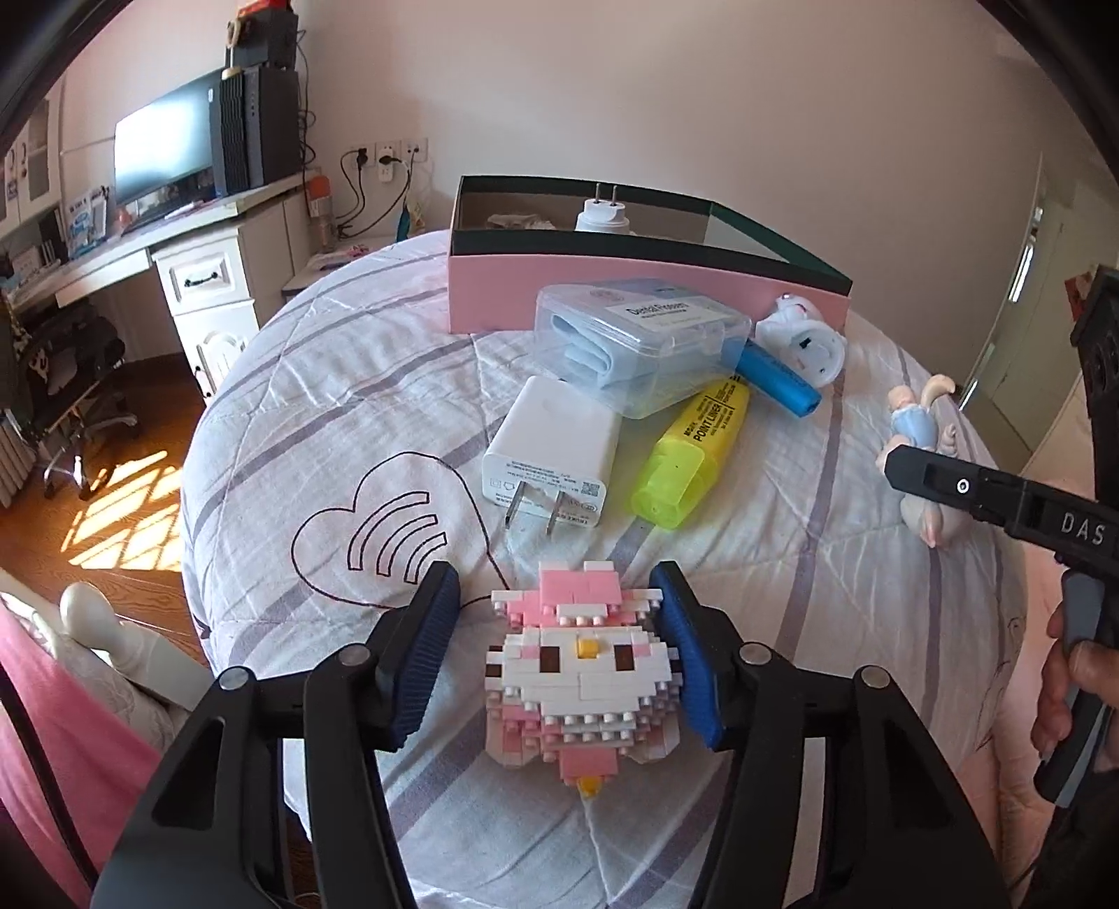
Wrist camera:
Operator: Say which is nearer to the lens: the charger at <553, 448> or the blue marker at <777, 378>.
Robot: the charger
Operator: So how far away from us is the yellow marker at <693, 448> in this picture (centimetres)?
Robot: 14.6 cm
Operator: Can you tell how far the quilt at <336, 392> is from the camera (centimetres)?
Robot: 17.5 cm
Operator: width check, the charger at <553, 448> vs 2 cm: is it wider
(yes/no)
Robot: yes
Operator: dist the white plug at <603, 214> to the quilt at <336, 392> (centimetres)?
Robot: 22.1 cm
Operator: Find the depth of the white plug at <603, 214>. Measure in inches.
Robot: 10.7 in
